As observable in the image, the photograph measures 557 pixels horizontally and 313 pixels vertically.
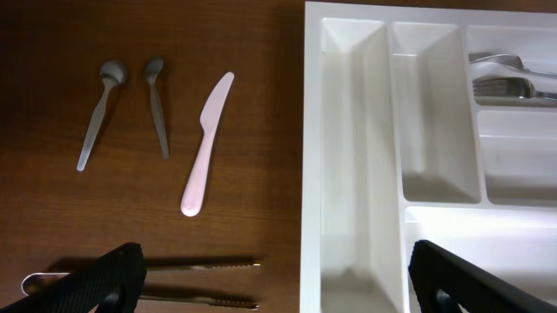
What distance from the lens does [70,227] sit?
0.295 m

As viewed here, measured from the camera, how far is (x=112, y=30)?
353 millimetres

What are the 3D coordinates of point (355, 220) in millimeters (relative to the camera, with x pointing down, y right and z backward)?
(68, 83, -304)

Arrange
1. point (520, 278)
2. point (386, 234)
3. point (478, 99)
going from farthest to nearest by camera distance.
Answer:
point (478, 99) → point (520, 278) → point (386, 234)

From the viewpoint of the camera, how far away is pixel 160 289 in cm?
28.4

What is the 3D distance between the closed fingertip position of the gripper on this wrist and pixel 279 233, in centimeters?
20.9

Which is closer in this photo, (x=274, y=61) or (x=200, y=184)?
(x=200, y=184)

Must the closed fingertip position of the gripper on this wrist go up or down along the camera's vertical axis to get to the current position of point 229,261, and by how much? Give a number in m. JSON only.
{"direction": "down", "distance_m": 0.074}

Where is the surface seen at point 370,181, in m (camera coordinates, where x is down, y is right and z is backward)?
(0.026, 0.101, -0.311)

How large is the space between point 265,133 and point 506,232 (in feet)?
0.941

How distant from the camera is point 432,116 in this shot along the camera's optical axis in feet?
1.096

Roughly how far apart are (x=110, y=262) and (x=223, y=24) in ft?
1.129

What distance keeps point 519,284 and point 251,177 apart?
0.995 feet

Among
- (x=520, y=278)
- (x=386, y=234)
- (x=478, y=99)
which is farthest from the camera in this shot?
(x=478, y=99)

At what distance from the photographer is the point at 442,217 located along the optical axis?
279mm

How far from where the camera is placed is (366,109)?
1.095 ft

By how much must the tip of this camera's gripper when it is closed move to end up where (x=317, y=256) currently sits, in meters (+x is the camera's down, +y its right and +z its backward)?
(0.052, 0.035, -0.151)

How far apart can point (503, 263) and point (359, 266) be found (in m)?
0.156

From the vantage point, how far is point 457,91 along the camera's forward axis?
305 millimetres

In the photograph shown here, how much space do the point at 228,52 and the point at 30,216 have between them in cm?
28.4

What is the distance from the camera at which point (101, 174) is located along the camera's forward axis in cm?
31.0

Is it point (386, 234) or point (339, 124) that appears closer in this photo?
point (386, 234)

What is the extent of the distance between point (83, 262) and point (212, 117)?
20.1 cm

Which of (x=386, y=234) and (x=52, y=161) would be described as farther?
(x=52, y=161)

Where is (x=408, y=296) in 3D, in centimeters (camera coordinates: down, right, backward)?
(12.0, 11.2, -24.2)

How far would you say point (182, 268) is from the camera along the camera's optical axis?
288mm

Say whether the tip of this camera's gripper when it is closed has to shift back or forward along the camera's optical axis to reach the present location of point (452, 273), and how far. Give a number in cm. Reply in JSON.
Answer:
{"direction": "back", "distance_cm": 2.2}
